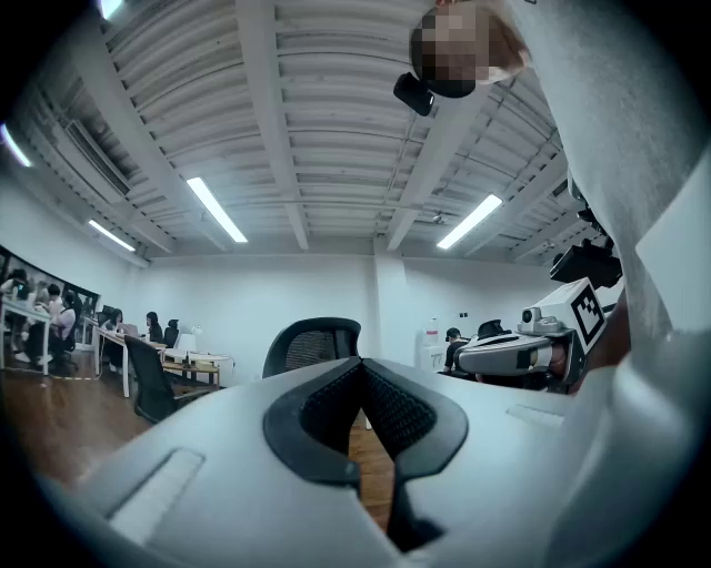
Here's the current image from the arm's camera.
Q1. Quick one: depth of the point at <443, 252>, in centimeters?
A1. 340.1 cm.

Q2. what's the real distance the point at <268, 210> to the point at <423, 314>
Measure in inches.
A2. The distance is about 128.8 in.

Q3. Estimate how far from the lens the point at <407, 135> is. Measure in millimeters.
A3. About 1383 mm from the camera.

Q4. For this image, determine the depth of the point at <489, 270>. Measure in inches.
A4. I'd say 136.7 in.

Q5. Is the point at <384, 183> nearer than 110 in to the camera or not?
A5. Yes

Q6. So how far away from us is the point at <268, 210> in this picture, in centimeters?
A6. About 237.5 cm from the camera.

